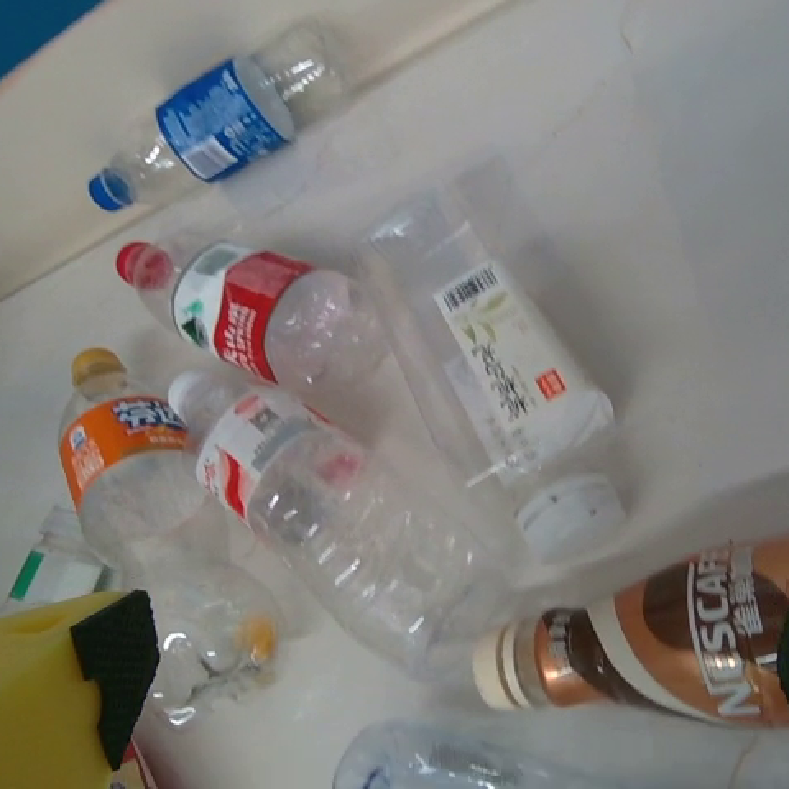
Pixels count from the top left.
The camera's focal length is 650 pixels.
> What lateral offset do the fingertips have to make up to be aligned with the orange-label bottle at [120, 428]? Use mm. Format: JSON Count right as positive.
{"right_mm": -189}
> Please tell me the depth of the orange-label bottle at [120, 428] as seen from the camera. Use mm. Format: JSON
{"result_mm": 351}
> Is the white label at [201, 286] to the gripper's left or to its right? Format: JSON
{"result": "left"}
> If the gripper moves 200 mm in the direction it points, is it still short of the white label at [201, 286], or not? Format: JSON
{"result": true}
